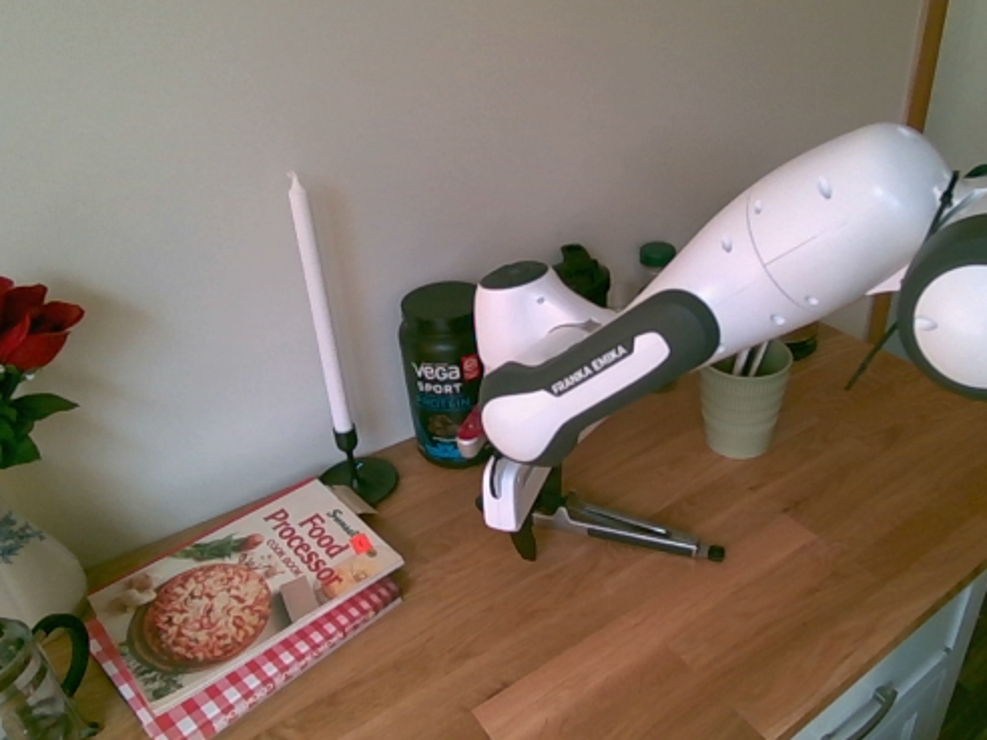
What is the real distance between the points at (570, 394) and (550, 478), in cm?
34.8
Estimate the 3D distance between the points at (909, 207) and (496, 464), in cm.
46.2
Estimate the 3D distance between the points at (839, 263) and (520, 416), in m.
0.287
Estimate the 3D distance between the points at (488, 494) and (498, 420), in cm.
15.6
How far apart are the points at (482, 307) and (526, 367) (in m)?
0.113
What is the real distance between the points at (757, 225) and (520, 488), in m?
0.401
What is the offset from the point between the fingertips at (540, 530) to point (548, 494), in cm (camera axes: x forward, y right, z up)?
2.1, 0.9, 4.0
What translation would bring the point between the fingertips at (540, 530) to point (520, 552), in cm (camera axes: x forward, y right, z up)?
-4.3, -2.1, -1.6
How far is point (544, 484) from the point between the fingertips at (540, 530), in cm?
5.5
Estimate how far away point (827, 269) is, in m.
0.523
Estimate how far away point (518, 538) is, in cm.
89.8
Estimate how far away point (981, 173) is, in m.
0.546
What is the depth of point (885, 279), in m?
0.530
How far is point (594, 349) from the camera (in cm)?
61.1
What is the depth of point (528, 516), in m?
0.878
